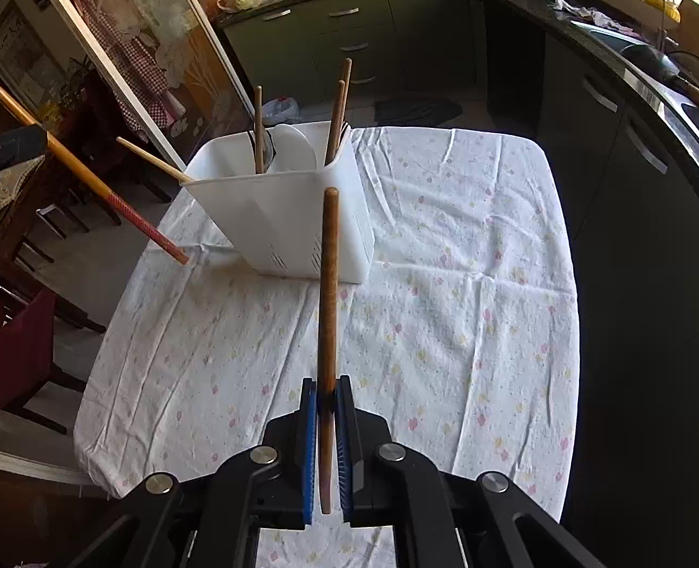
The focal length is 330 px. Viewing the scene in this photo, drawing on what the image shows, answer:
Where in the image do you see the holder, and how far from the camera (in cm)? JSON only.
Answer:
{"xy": [285, 207], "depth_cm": 25.1}

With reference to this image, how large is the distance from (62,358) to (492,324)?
2.165 metres

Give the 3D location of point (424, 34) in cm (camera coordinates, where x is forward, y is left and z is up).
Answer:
(134.9, -42.0, 131.0)

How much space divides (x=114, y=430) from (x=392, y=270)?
391 mm

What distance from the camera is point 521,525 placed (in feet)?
0.163

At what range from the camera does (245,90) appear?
5.476 feet

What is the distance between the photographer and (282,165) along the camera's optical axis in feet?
0.891

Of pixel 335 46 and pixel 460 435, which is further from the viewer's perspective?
pixel 335 46

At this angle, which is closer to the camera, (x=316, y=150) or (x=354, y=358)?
(x=316, y=150)

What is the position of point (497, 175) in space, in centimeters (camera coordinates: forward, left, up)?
(38.6, -19.2, 14.2)

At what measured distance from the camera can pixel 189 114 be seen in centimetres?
119.4

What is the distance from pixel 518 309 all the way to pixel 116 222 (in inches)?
94.53

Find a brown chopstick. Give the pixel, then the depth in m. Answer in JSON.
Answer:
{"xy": [328, 289], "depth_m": 0.120}

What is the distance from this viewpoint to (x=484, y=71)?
4.624 feet

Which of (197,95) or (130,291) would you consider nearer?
(130,291)

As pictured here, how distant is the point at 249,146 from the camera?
0.276 m

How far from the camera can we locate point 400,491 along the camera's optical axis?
6.3cm

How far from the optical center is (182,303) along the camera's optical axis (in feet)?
1.269

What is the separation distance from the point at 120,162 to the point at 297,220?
1.832 m
